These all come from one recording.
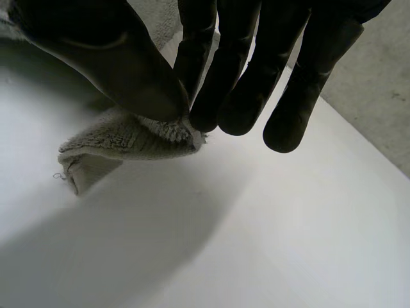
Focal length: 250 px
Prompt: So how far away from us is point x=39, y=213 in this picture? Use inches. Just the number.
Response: 5.2

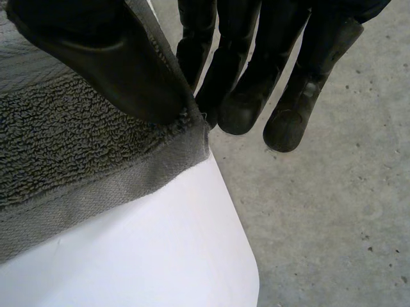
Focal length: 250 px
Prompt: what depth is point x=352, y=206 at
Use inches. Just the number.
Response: 17.5

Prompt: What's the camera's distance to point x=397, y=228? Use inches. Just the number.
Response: 16.9

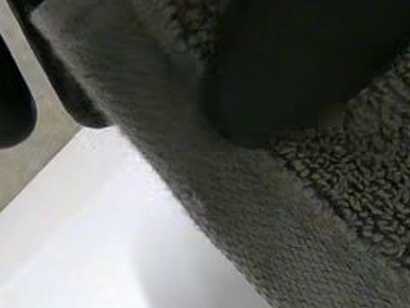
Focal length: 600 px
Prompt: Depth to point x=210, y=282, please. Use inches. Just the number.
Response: 8.6

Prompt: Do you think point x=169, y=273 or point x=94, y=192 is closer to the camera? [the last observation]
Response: point x=169, y=273

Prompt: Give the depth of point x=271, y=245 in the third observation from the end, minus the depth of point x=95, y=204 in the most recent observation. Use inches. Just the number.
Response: -6.0

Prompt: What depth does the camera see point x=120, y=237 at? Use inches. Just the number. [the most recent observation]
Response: 11.9

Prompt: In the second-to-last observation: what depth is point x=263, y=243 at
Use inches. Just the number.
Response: 20.0

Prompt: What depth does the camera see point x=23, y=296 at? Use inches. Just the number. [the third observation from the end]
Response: 4.3

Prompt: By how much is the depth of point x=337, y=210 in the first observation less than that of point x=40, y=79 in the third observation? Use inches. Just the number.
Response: 7.7

